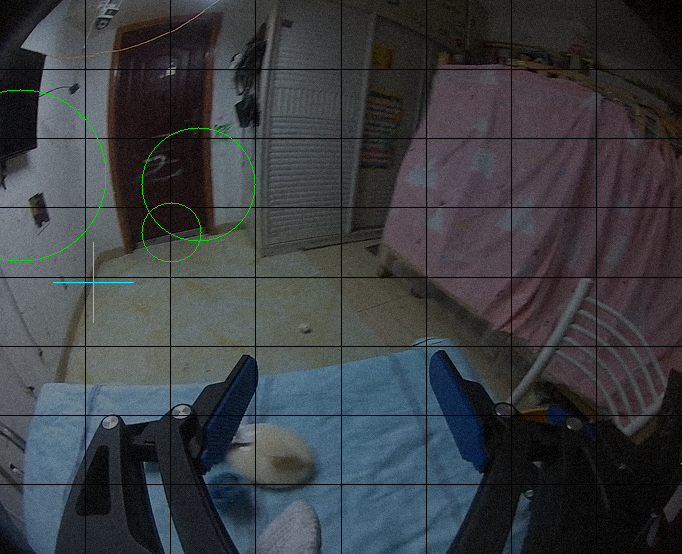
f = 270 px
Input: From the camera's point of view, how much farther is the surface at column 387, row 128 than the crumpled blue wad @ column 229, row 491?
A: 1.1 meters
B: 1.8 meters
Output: B
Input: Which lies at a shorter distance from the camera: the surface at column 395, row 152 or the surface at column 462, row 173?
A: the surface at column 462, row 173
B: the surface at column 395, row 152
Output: A
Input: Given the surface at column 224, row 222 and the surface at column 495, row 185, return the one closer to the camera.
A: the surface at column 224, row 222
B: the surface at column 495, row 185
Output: B
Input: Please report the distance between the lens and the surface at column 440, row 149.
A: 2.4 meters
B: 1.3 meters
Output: B
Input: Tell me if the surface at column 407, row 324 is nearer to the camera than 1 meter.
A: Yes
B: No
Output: B
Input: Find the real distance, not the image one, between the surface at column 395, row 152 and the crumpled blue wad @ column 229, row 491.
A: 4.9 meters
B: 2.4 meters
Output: B
